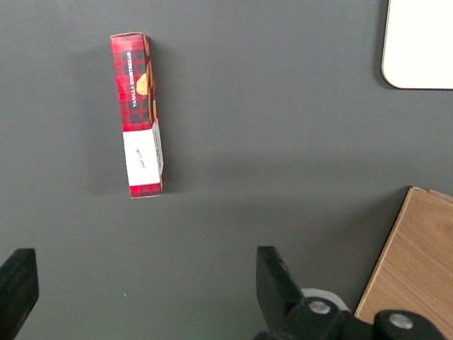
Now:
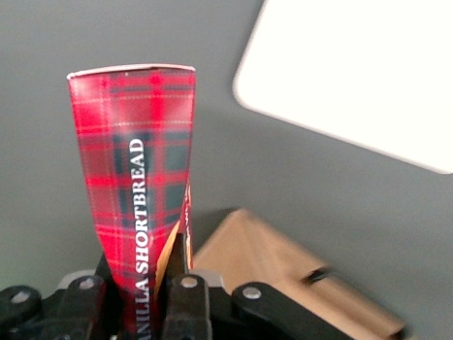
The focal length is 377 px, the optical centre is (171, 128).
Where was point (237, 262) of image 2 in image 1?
[446, 229]
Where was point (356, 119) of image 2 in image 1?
out of view
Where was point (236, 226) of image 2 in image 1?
[422, 200]
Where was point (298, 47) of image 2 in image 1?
[426, 23]
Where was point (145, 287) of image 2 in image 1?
out of view
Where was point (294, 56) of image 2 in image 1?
[425, 33]
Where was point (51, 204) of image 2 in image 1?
[242, 230]
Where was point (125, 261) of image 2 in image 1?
moved
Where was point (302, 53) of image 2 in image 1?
[431, 28]
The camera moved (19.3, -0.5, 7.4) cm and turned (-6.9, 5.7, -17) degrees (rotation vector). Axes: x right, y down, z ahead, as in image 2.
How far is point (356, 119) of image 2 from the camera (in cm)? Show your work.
Match in image 1: out of view, so can't triangulate
Estimated depth ≈ 53.6 cm
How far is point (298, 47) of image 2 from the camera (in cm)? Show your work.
Match in image 1: (426, 23)
Lens distortion: small
Corrected for the turn = (426, 23) rotated by (6.9, -5.7, 17) degrees = (406, 54)
Disparity in x = 406 - 298 = 108 px
Pixels from centre = 406 - 171 = 235 px
Depth = (focal length · move right - pixels from centre · move ahead) / disparity = (377 · 19.3 - 235 · 7.4) / 108 = (7276.1 - 1739) / 108 = 5537.1 / 108 = 51.3 cm
